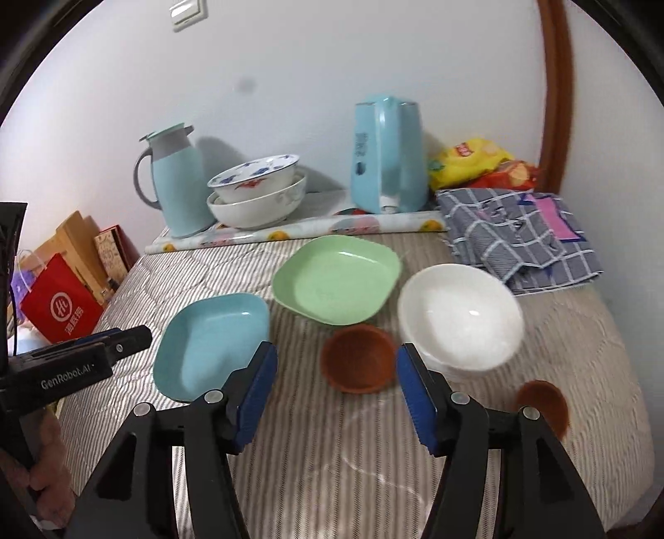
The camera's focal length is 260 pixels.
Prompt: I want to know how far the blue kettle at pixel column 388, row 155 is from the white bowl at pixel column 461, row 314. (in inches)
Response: 8.7in.

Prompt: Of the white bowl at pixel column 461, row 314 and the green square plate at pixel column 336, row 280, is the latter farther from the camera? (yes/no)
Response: Yes.

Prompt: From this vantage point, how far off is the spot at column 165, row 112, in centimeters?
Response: 40.2cm.

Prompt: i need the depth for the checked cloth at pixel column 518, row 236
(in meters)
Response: 0.307m.

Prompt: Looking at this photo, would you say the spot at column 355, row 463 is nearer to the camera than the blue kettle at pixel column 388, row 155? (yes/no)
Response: Yes.

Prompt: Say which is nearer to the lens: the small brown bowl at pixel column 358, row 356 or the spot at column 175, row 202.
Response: The small brown bowl at pixel column 358, row 356.

